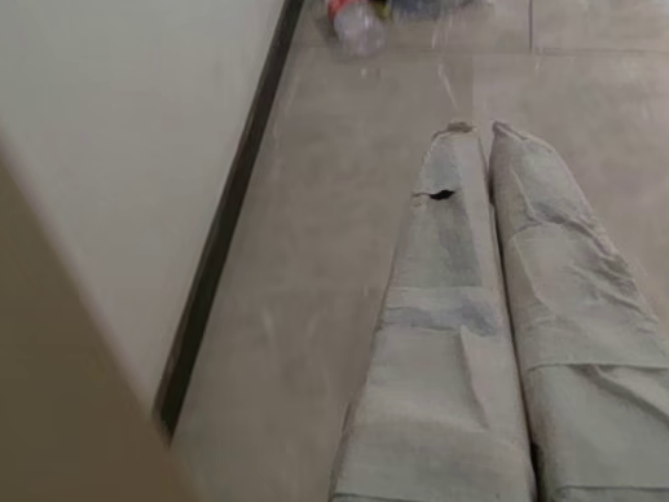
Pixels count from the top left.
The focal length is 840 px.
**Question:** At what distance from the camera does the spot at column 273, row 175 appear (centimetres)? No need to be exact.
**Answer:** About 108 cm

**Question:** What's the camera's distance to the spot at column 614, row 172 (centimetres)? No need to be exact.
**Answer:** About 102 cm

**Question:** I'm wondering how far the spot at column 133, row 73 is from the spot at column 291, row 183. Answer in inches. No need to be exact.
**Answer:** About 14 in

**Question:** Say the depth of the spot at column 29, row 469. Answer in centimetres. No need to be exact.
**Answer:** About 29 cm

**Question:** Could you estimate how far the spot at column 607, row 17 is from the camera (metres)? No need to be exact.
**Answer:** About 1.22 m

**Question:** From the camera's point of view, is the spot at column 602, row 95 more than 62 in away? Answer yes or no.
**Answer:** No

